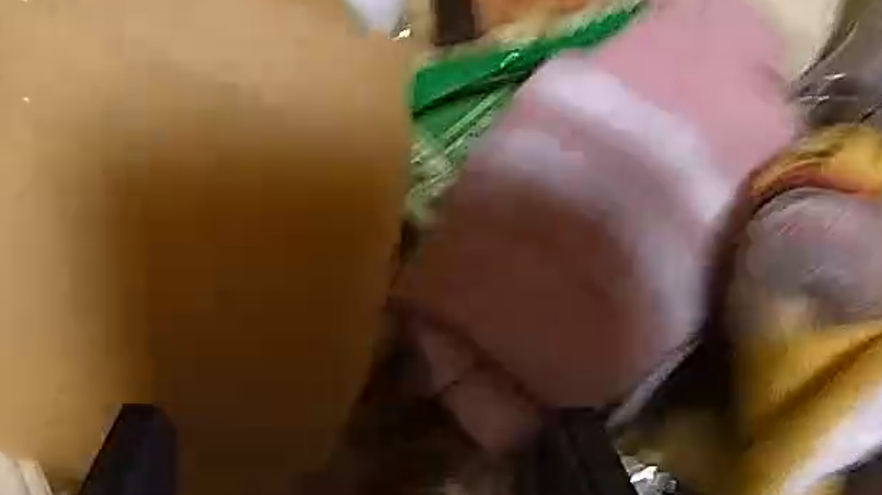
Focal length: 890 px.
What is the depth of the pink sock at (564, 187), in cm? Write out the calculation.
Physical size ~ 4.2 cm
Edges: (482, 138), (707, 272)
Apparent size = sqrt((707 - 482)**2 + (272 - 138)**2) = 262 px
Distance = focal length * physical size / apparent size = 890 * 4.2 / 262 = 14.3 cm
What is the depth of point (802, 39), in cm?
16.5
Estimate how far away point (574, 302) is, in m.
0.133
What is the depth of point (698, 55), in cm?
14.8
